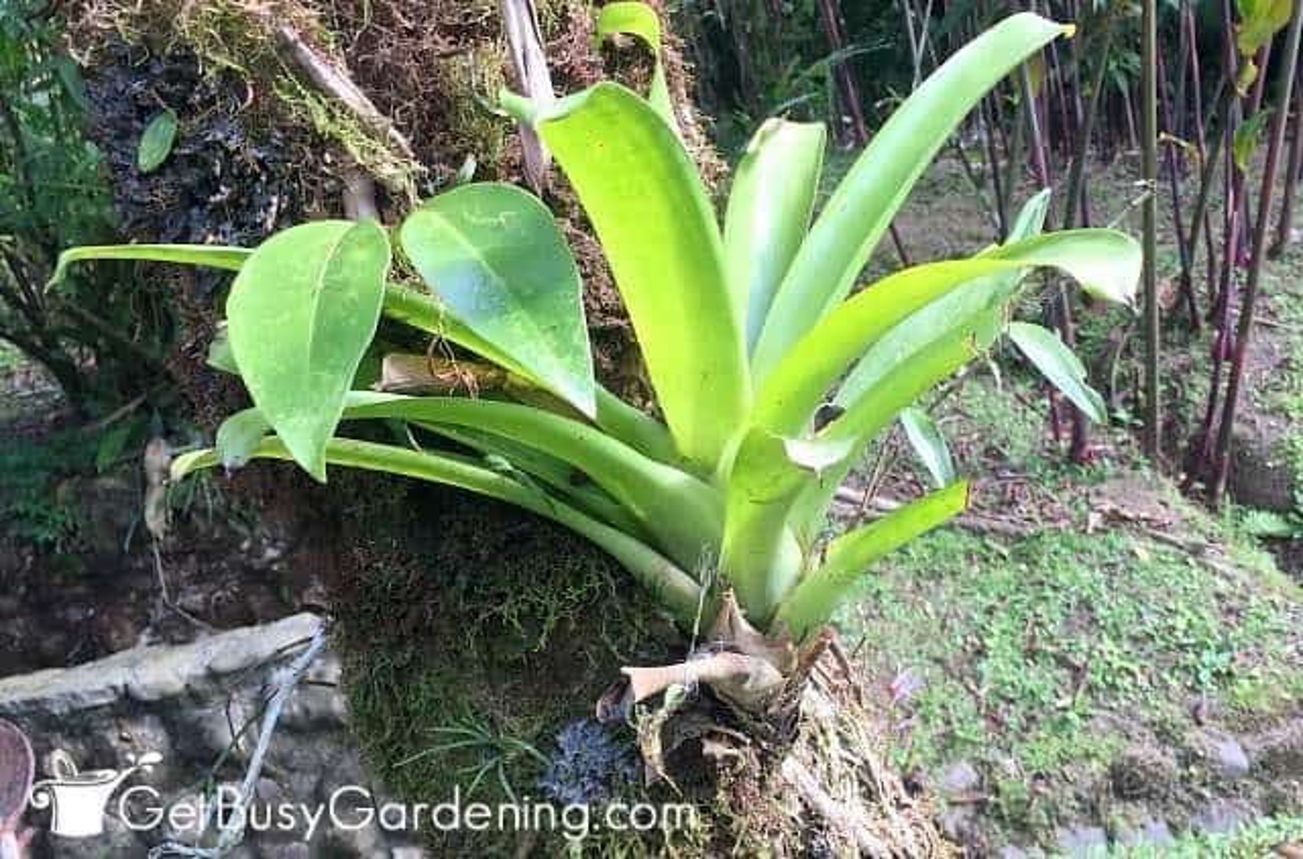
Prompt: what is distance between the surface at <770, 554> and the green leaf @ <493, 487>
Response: ~0.138m

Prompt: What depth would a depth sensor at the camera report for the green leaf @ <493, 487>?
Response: ~0.735m

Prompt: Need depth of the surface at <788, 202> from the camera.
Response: ~0.830m

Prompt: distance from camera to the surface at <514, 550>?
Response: ~0.783m

